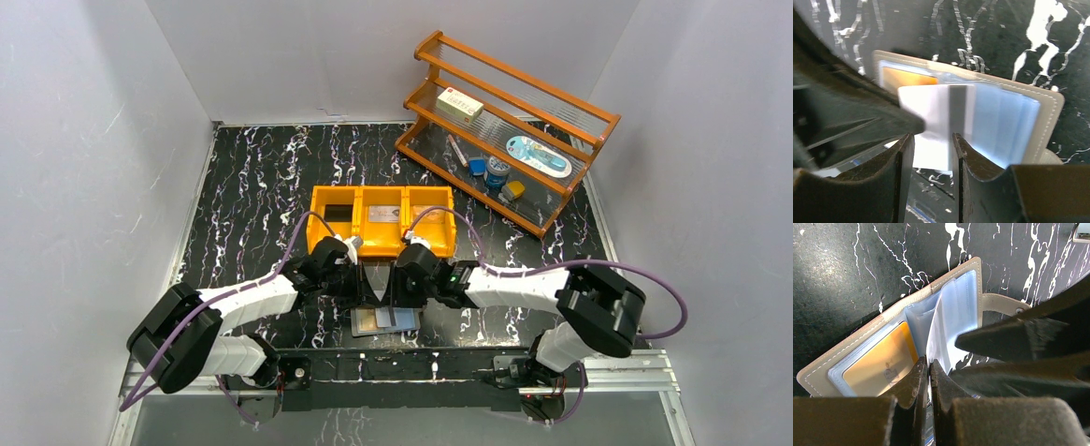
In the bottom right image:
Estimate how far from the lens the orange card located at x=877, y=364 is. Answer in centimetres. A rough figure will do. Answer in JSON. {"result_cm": 14}
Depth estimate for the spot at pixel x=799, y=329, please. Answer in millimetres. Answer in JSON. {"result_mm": 99}
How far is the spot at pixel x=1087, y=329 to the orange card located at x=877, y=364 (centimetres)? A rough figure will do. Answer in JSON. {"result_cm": 14}
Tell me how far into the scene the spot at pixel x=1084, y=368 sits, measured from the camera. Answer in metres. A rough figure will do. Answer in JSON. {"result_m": 0.10}
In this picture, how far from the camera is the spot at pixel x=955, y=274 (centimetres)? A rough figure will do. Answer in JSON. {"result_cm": 16}
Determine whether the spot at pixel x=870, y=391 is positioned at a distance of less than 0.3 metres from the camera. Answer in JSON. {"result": true}
